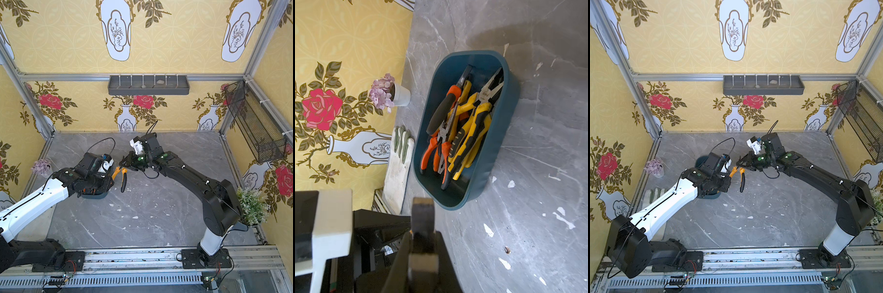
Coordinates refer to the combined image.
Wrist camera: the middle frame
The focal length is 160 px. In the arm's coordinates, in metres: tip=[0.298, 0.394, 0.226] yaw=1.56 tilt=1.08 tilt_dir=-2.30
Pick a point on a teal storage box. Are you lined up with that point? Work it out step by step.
Teal storage box: at (502, 121)
Where the gripper would land, going straight down: (553, 204)
Error right in the image ≈ -0.039 m
Error up in the image ≈ 0.109 m
Image right, in the arm's axes = (cos(yaw), sin(yaw)) = (cos(1.56), sin(1.56)) = (0.011, 1.000)
Image up, in the arm's axes = (-sin(yaw), cos(yaw)) = (-1.000, 0.011)
Move = error right × image right + error up × image up = -0.039 × (0.011, 1.000) + 0.109 × (-1.000, 0.011) = (-0.109, -0.038) m
New position = tip + move = (0.298, 0.394) + (-0.109, -0.038) = (0.189, 0.356) m
Distance to move = √((-0.109)² + (-0.038)²) = 0.115 m
Lined up (within 0.02 m)? 0.115 ≥ 0.02, so no
